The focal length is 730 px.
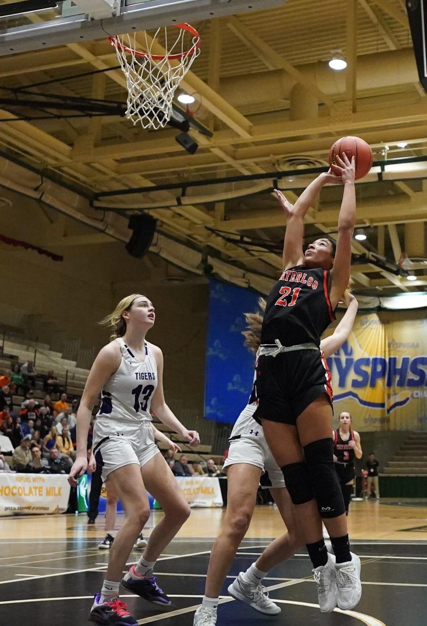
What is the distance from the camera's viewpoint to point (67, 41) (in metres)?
6.20

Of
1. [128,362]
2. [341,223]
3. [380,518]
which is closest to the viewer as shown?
[341,223]

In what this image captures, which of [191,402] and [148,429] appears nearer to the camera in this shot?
[148,429]

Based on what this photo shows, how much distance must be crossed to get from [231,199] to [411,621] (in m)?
18.0

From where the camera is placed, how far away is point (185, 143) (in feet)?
43.8

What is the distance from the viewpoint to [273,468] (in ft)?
14.2

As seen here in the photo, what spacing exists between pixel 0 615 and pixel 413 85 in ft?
44.8

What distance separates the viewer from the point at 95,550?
26.6ft

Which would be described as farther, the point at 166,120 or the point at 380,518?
the point at 380,518

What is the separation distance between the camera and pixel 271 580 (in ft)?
18.6

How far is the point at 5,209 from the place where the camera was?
23281 millimetres

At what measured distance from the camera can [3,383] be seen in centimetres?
1864

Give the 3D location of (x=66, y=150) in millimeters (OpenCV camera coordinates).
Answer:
(-3234, -3561, 16062)

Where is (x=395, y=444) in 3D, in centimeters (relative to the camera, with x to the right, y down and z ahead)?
(725, 526, 2923)

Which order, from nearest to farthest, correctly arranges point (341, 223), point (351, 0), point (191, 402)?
point (341, 223) → point (351, 0) → point (191, 402)

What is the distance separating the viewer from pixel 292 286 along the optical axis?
12.9 feet

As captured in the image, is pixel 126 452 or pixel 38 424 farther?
pixel 38 424

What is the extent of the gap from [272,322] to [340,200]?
57.9 feet

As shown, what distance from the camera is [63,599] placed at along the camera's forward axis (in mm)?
4727

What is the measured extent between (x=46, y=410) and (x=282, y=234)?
36.0 feet

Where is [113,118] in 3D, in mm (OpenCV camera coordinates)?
(-2277, -4433, 16703)

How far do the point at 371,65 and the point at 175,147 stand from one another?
420cm

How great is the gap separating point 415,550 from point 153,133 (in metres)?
12.0
